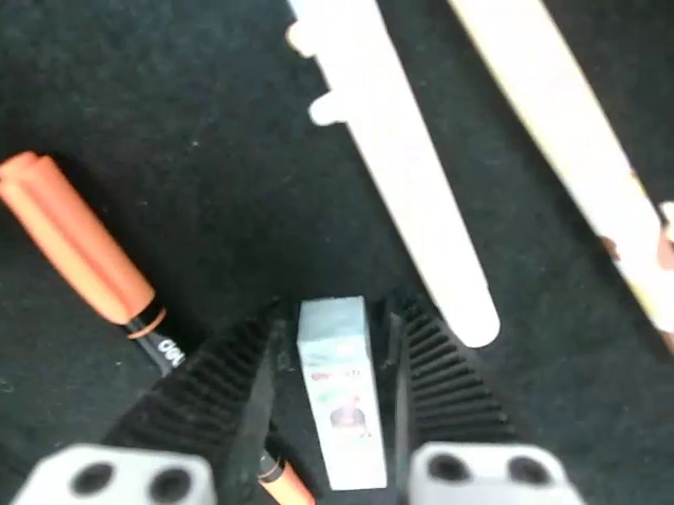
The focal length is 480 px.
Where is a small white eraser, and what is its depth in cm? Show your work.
Location: (337, 405)
Endpoints: (309, 398), (376, 390)
Size in the image = √((376 - 309)² + (398 - 390)²) = 67 px
Actual size ≈ 1.7 cm
Depth = focal length · actual size / size in the image = 480 · 1.7 / 67 = 12.2 cm
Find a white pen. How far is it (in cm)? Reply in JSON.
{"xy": [396, 200], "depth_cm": 9.3}
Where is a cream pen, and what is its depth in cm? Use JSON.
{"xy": [562, 115], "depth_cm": 8.4}
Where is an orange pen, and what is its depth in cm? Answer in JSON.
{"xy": [80, 246], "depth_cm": 10.3}
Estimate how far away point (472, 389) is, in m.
0.094
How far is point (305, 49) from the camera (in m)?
0.080
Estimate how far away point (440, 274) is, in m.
0.102
